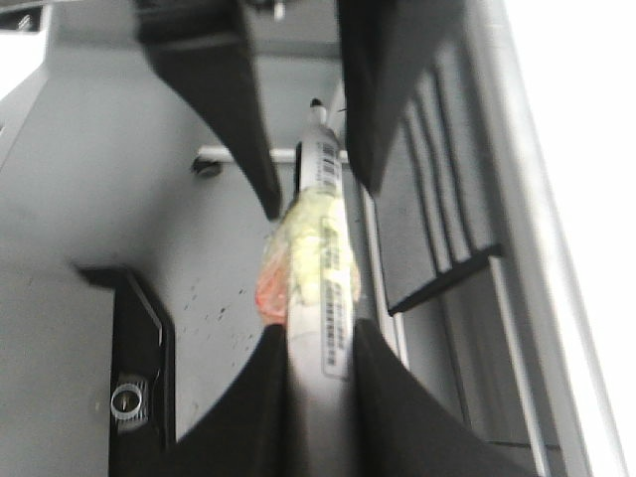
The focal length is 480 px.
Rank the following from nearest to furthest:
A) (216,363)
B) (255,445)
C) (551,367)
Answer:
(255,445)
(551,367)
(216,363)

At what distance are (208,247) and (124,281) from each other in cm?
21.2

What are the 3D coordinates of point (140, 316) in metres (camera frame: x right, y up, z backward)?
(-0.342, -0.167, -0.922)

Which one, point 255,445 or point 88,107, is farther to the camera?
point 88,107

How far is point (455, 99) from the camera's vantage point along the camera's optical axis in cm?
48.4

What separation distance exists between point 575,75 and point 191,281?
0.899 m

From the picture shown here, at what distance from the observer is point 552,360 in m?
0.318

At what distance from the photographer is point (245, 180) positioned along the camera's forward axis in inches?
46.50

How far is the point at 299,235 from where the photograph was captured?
0.121 metres

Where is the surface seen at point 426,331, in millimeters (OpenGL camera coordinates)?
(231, -227, -1073)

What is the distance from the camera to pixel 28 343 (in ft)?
1.992

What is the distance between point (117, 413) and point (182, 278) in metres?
0.341

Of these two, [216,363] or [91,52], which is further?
[91,52]

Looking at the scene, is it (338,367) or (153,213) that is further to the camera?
(153,213)

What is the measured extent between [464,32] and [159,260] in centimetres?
81.9

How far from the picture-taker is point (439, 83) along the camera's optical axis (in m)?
0.512

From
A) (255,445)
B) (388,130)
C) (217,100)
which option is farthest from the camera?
(388,130)

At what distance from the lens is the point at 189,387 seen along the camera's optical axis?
3.236ft

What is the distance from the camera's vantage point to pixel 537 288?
33.0cm

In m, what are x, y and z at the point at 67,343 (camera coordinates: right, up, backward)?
(-0.357, -0.161, -0.687)

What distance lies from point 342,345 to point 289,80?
49.30 inches

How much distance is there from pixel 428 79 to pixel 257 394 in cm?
51.0

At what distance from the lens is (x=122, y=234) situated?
107.8cm
